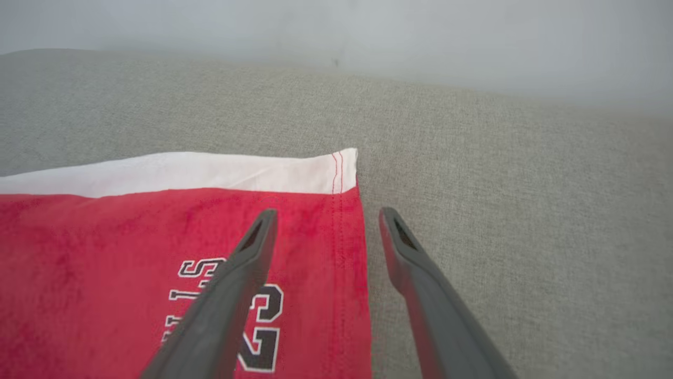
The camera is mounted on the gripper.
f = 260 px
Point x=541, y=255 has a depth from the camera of 144 mm.
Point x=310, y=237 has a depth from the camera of 151 mm.
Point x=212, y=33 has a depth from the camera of 401 mm.
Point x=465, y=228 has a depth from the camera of 156 mm.
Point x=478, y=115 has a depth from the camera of 202 mm.
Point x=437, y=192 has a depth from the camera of 170 mm.
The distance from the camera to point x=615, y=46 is 258 mm.
